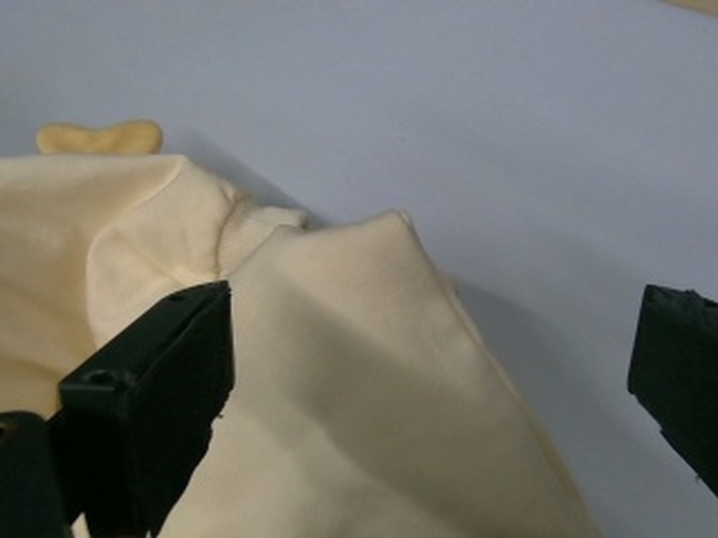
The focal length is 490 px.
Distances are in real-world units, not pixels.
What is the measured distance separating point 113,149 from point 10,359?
93 millimetres

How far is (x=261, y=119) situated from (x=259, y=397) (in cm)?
16.9

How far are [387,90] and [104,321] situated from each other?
167 mm

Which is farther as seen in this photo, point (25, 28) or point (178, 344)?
point (25, 28)

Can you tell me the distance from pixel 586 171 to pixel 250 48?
20.0 centimetres

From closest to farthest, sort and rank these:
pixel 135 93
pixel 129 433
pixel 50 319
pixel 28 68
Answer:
pixel 129 433
pixel 50 319
pixel 135 93
pixel 28 68

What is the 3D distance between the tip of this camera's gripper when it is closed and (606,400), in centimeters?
9.1

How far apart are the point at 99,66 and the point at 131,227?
0.18 metres

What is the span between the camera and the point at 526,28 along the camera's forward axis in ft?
0.77

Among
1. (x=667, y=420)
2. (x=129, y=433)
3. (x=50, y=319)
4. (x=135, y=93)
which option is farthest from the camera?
(x=135, y=93)

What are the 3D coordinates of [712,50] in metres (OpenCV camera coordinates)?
(0.152, -0.094, 0.201)

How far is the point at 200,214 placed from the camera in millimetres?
191

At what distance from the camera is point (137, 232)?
0.20 metres

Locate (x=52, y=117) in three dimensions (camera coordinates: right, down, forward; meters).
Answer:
(-0.187, -0.093, 0.306)

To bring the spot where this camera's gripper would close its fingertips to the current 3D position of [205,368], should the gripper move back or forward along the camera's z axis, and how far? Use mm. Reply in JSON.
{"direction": "back", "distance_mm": 30}

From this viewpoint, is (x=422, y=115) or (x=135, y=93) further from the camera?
(x=135, y=93)

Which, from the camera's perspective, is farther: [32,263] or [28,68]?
[28,68]

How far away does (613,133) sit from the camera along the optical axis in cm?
19.9

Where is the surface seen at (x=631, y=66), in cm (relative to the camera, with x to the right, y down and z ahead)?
(12.1, -9.0, 20.9)

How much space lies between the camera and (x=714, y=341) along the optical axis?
0.07 metres

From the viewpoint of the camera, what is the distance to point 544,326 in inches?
6.91

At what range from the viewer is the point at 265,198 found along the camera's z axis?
0.24 meters

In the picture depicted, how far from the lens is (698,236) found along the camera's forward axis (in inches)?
6.79

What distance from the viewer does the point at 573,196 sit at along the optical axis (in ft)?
0.63

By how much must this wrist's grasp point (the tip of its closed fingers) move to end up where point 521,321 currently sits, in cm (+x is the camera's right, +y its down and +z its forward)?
(4.6, 1.1, 6.7)

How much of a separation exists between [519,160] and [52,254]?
0.647 feet

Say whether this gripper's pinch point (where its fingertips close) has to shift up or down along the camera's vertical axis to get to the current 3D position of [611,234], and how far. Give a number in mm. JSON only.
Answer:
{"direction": "up", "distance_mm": 22}
